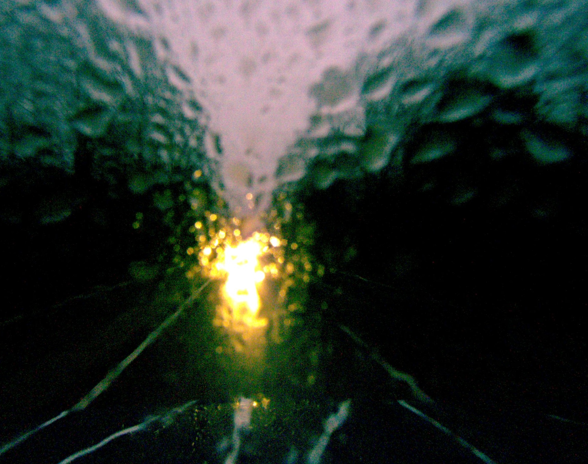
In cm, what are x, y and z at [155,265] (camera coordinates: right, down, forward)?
(-1528, 359, 3126)

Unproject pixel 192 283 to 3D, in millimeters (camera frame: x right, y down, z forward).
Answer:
(-4579, 2307, 12981)

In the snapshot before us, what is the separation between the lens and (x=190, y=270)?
20.2 meters

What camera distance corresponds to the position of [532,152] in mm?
16023

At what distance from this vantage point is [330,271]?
16474 mm

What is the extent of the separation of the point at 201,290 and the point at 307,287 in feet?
12.5

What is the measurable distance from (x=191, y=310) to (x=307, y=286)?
16.0 ft

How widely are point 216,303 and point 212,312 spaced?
3.15 feet

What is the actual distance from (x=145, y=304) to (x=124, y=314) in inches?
55.2

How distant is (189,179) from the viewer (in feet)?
130

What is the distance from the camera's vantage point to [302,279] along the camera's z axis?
13055 mm

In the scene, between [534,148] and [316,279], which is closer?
[316,279]

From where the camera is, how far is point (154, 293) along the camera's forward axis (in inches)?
413

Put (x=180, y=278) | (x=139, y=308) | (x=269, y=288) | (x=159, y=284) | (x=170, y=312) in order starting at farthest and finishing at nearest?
(x=180, y=278)
(x=159, y=284)
(x=269, y=288)
(x=139, y=308)
(x=170, y=312)

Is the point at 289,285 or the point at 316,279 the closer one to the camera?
the point at 289,285

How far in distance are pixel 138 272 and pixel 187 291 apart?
19763 millimetres

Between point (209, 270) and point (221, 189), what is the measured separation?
21574 millimetres

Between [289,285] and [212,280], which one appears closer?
[289,285]

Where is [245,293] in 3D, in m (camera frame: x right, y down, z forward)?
(-1.53, 1.93, 9.32)

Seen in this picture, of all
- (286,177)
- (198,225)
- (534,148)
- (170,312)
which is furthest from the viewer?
(286,177)

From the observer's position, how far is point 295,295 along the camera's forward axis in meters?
9.04

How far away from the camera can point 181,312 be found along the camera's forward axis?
721 cm

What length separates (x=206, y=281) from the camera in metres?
12.9
